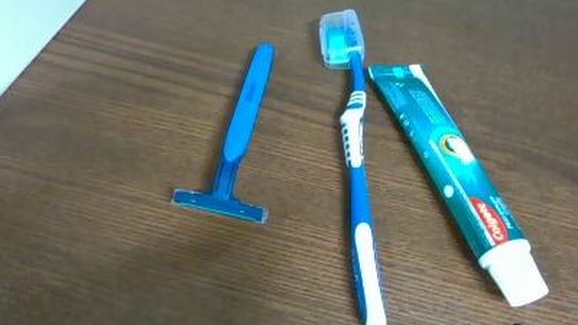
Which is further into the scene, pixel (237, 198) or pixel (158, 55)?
pixel (158, 55)

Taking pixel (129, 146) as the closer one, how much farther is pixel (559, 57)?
approximately 8.5 centimetres

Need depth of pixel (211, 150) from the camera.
approximately 23.6 centimetres

